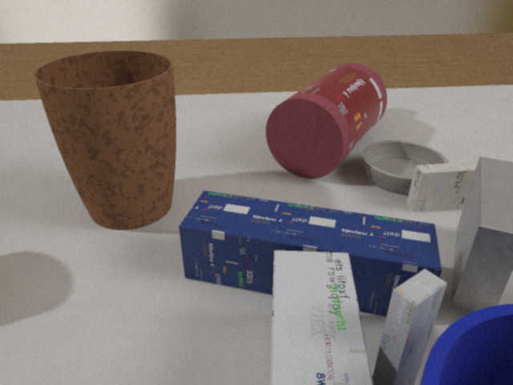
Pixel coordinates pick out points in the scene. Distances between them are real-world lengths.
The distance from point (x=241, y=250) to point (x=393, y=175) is 15.5 cm.
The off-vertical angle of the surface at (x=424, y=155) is 18°.
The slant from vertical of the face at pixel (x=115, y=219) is 12°.
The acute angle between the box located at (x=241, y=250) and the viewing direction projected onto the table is 75°.
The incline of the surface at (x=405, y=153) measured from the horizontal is 67°.
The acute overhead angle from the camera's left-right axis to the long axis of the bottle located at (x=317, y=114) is 59°.
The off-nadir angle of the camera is 58°.
